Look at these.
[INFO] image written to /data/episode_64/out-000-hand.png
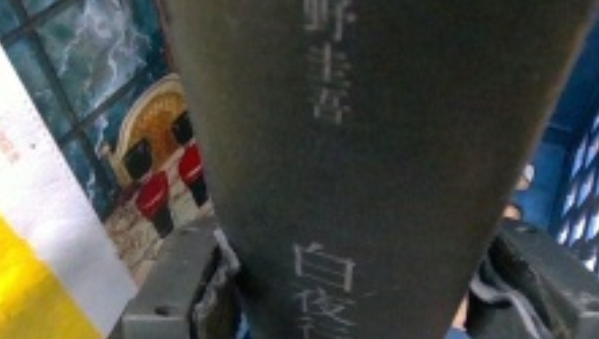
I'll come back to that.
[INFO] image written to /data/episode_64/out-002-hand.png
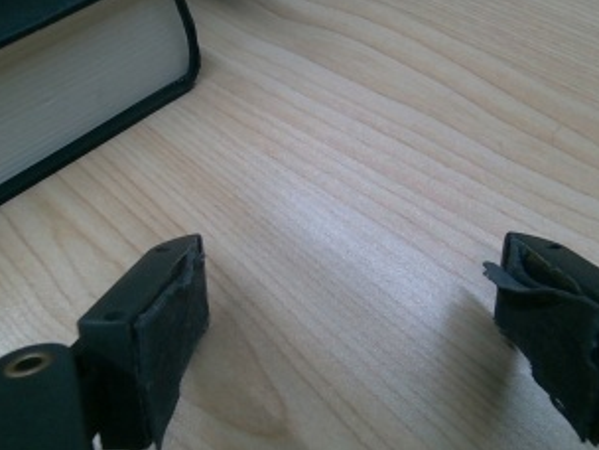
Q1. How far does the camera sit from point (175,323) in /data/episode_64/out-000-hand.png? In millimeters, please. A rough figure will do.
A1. 69 mm

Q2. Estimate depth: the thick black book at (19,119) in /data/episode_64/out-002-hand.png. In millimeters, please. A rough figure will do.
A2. 115 mm

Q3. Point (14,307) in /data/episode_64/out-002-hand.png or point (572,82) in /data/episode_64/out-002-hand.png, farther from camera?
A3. Point (572,82) in /data/episode_64/out-002-hand.png

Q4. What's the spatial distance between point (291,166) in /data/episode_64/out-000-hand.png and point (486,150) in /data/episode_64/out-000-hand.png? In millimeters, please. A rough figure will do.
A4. 19 mm

